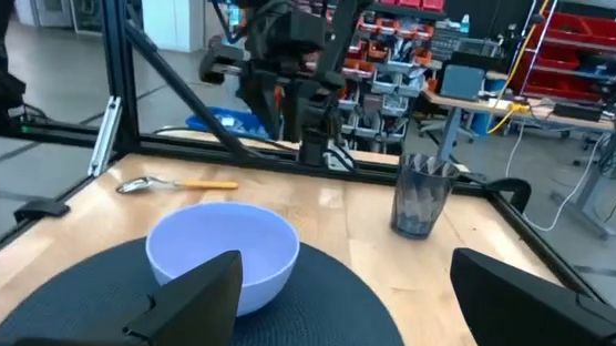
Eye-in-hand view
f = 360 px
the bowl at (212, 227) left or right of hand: Left.
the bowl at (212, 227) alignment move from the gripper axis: Left by 0.125 meters, then down by 0.119 meters.
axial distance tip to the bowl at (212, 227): 0.284 meters.
